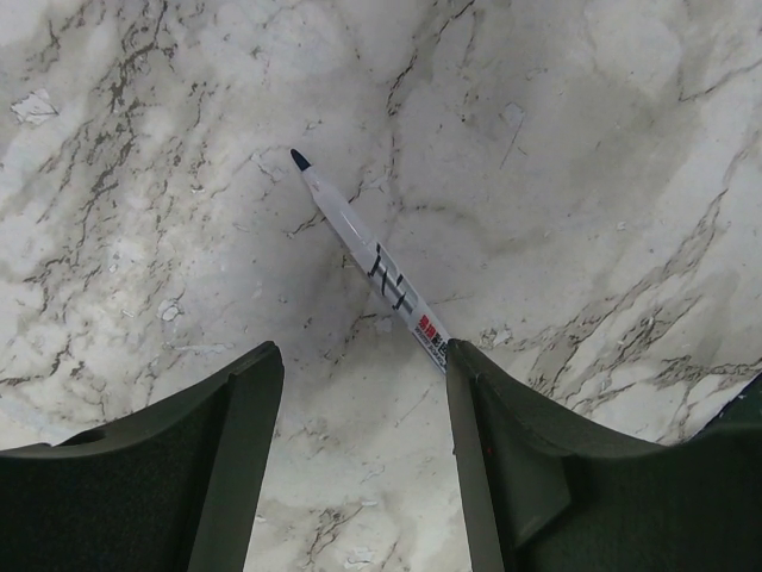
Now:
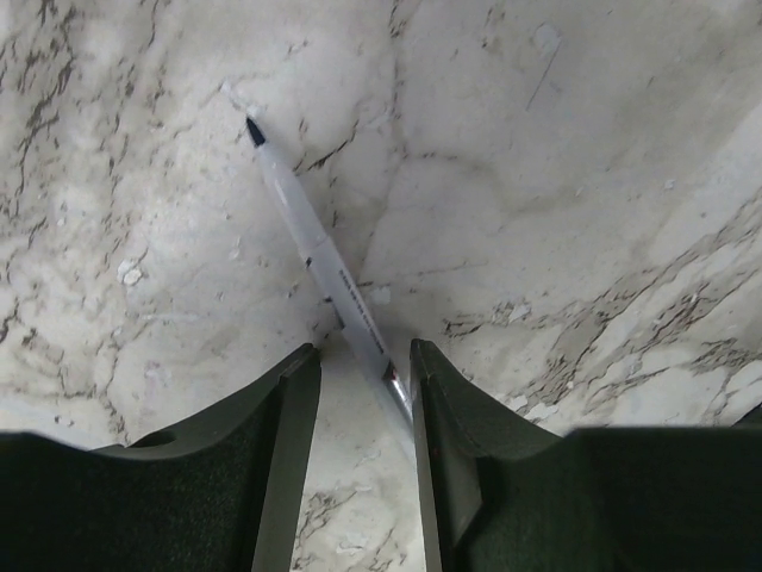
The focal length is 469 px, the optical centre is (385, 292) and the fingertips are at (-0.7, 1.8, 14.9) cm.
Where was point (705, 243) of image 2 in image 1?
[655, 274]
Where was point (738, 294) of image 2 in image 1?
[688, 317]
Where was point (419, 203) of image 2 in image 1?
[414, 246]
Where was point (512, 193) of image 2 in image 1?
[491, 236]
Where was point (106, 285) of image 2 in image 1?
[147, 321]
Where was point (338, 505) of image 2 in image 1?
[347, 520]
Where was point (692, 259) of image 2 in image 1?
[646, 287]
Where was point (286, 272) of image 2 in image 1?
[302, 307]
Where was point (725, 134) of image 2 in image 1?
[662, 184]
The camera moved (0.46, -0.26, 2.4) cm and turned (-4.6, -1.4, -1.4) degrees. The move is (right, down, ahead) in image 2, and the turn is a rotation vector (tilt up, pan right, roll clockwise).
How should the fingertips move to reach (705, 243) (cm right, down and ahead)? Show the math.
Same point in image 1: (655, 274)
Lens distortion: small
Corrected for the turn = (655, 274) rotated by (4.6, 1.4, 1.4) degrees = (673, 242)
Parallax in x = 673 - 705 = -32 px
Pixels from centre = 673 - 385 = 288 px
Depth = (focal length · move right - pixels from centre · move ahead) / parallax = (469 · 0.46 - 288 · 2.4) / (-32) = (215.74 - 691.2) / (-32) = -475.46 / (-32) = 14.9 cm
Right of the camera = (x - centre x) · depth / focal length = (705 - 385) · 14.9 / 469 = 10.2 cm
Down from the camera = (y - centre y) · depth / focal length = (243 - 292) · 14.9 / 469 = -1.6 cm
Offset = (right, down, depth) - fingertips = (10.2, -1.6, 14.9) - (-0.7, 1.8, 14.9) = (10.9, -3.4, 0.0) cm
If I closed now, would that point be between the fingertips? no
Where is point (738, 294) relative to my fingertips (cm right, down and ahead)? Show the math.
Same point in image 1: (688, 317)
Lens distortion: small
Corrected for the turn = (688, 317) rotated by (4.6, 1.4, 1.4) degrees = (704, 287)
Parallax in x = 704 - 738 = -34 px
Pixels from centre = 704 - 385 = 319 px
Depth = (focal length · move right - pixels from centre · move ahead) / parallax = (469 · 0.46 - 319 · 2.4) / (-34) = (215.74 - 765.6) / (-34) = -549.86 / (-34) = 16.2 cm
Right of the camera ≈ 12.4 cm
Down from the camera ≈ 0.1 cm
Offset = (right, down, depth) - fingertips = (12.4, 0.1, 16.2) - (-0.7, 1.8, 14.9) = (13.1, -1.7, 1.3) cm
If I closed now, would that point be between the fingertips? no
